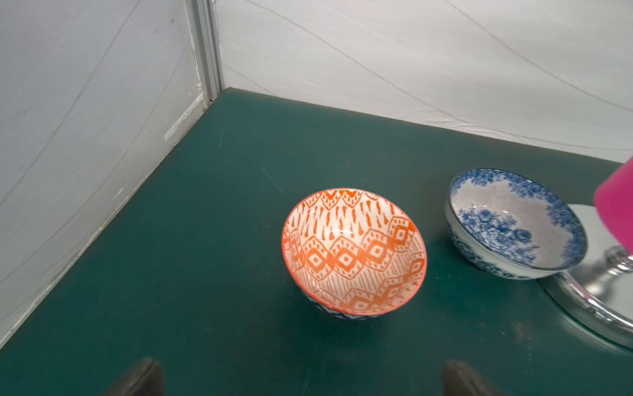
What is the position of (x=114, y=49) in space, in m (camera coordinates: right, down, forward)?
(-0.224, -0.153, 0.318)

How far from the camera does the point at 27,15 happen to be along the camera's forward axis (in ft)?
0.76

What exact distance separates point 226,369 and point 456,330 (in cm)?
19.2

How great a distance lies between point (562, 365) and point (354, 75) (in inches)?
16.16

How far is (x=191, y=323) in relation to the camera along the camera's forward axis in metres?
0.23

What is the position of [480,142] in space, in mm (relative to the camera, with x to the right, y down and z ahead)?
(249, -78, 461)

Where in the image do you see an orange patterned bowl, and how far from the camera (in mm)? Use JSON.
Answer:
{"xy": [353, 254], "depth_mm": 265}

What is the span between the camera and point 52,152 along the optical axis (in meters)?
0.26

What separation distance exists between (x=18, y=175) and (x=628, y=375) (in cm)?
52.8

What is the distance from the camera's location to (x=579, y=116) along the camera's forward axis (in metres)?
0.44

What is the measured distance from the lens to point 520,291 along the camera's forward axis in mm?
281

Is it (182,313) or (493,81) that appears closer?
(182,313)

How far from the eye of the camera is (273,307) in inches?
9.84

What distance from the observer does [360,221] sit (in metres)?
0.27

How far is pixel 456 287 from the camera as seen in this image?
0.917 ft

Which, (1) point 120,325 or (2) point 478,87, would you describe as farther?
(2) point 478,87

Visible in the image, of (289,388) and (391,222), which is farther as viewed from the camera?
(391,222)

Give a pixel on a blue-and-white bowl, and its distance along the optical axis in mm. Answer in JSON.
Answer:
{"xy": [515, 223], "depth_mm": 302}

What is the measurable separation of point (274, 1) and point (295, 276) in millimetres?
388
